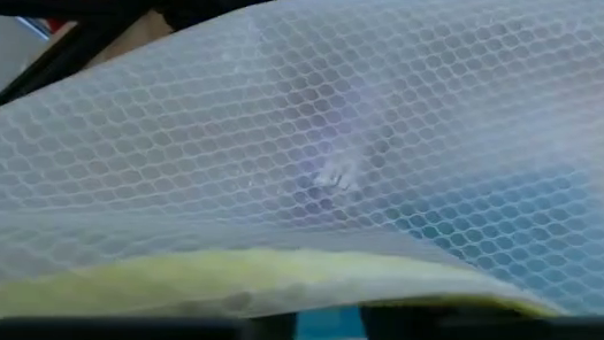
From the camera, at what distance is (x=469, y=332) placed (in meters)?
0.049

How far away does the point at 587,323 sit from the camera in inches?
1.38

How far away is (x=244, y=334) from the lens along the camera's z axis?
36mm

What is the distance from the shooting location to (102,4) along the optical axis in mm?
441

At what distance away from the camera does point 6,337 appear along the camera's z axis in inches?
1.32

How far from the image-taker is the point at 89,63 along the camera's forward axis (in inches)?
17.93

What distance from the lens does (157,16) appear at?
1.387 feet

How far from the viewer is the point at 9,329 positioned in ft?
0.109
